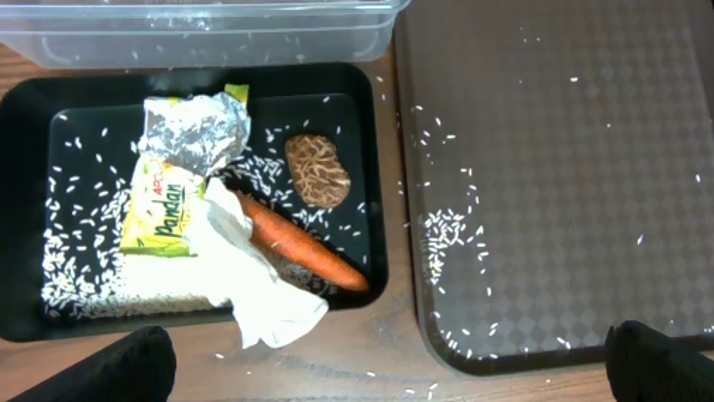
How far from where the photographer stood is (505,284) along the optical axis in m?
0.365

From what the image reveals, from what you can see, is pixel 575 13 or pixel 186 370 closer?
pixel 186 370

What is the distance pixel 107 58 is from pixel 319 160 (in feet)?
0.602

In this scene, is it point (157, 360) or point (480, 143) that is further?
point (480, 143)

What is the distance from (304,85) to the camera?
14.80 inches

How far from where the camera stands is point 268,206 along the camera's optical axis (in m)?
0.372

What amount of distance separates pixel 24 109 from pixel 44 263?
0.117 metres

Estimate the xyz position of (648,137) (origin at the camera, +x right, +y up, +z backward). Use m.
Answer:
(0.259, 0.056, -0.385)

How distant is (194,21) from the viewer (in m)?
0.308

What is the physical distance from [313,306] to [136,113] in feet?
0.735

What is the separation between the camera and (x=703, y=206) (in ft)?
1.231

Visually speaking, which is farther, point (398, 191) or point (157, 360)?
point (398, 191)

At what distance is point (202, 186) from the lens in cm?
36.5

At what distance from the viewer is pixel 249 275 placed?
30.1 centimetres

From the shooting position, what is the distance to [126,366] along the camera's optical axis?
0.083m

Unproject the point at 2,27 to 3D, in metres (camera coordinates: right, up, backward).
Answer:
(-0.236, 0.116, -0.318)

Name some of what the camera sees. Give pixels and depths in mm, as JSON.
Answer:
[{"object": "orange carrot", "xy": [306, 244], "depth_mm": 348}, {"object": "black tray-bin", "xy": [21, 213], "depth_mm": 356}, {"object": "white tissue", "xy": [253, 291], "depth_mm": 302}]

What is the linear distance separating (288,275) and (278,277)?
5.0cm
